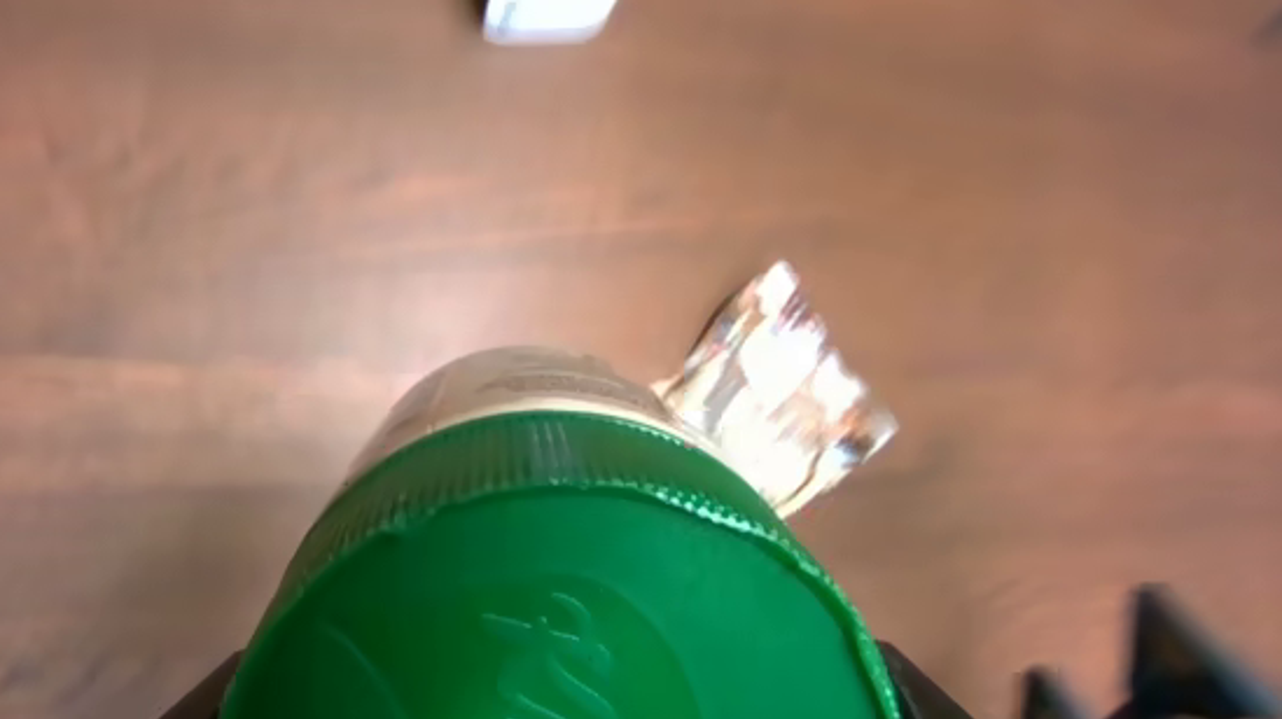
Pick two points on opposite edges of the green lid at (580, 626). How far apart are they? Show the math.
Physical size ≈ 5.5 cm
Edges: (260, 626), (860, 626)
Apparent size = 860 - 260 = 600 px
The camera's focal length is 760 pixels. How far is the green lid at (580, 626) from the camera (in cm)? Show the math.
Distance from the camera = focal length · physical size / apparent size = 760 · 5.5 / 600 = 7.0 cm
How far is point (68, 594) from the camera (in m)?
0.40
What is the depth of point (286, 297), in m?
0.45
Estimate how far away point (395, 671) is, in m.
0.07
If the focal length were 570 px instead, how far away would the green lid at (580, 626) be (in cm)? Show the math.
Distance from the camera = focal length · physical size / apparent size = 570 · 5.5 / 600 = 5.2 cm
